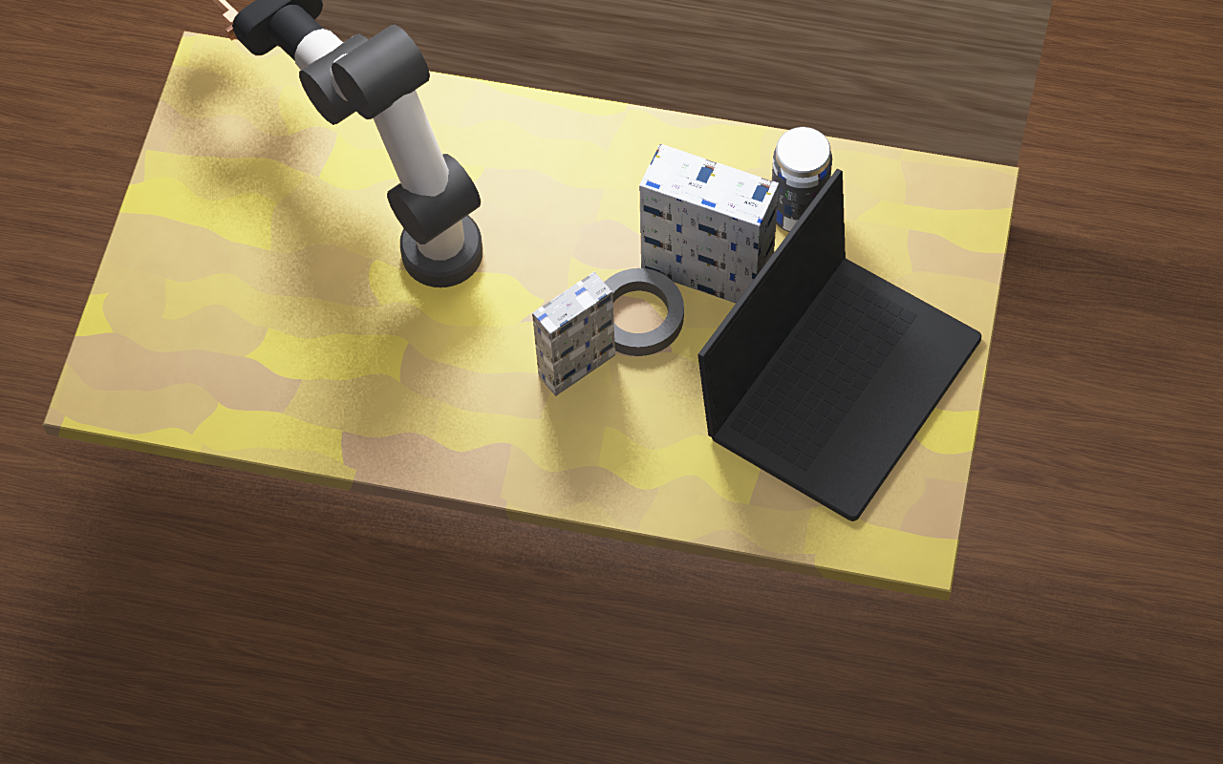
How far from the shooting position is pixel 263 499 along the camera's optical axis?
3869mm

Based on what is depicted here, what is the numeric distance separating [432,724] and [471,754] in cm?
7.5

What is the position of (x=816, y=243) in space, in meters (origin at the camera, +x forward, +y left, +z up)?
(3.100, -0.252, 0.171)

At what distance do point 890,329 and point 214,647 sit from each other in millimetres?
1200

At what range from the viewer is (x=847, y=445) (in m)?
3.095

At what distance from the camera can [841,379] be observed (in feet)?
10.298

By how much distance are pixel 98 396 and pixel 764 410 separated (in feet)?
2.737

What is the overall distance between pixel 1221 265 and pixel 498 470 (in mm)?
1479

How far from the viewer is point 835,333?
3.169 metres

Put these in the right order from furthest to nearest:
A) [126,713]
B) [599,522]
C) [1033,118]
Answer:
[1033,118] > [126,713] > [599,522]

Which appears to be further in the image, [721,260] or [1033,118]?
[1033,118]

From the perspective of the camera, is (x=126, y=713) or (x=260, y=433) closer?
(x=260, y=433)

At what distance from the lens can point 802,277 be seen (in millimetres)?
3113

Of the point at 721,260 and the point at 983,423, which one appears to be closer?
the point at 721,260

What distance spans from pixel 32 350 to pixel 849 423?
1509mm

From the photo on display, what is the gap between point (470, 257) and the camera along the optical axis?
320.8 cm

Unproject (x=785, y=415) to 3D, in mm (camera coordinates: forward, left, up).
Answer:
(3115, -215, -42)

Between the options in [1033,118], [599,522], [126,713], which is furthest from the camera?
[1033,118]

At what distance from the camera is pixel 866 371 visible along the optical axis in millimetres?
3143

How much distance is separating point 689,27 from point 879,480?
96.8cm

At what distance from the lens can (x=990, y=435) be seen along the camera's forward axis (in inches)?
153.28

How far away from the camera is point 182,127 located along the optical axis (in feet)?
11.008

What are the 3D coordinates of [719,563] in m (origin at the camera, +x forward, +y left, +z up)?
(3.801, -0.163, -0.274)
